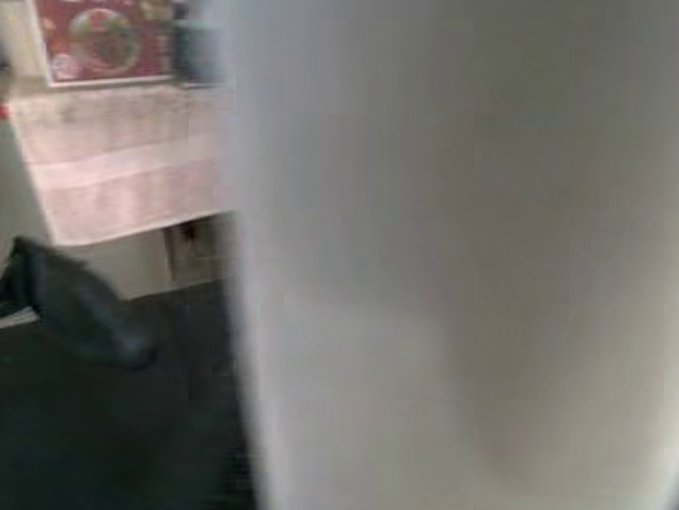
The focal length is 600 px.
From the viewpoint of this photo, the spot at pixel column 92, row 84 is 0.610 metres away.
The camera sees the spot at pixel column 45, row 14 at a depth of 0.572 metres.
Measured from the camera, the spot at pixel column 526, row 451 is 0.059 metres away.
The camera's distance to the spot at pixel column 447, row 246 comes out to 0.052 metres.
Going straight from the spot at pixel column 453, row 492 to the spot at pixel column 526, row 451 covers 0.009 metres.
